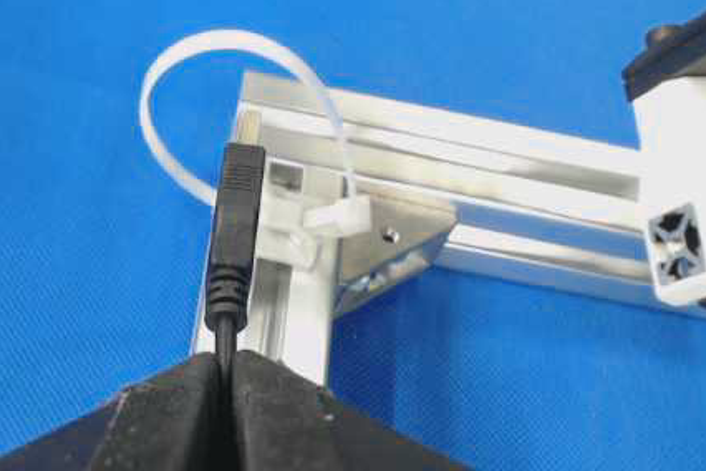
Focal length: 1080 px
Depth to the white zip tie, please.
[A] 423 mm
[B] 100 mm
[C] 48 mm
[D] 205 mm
D

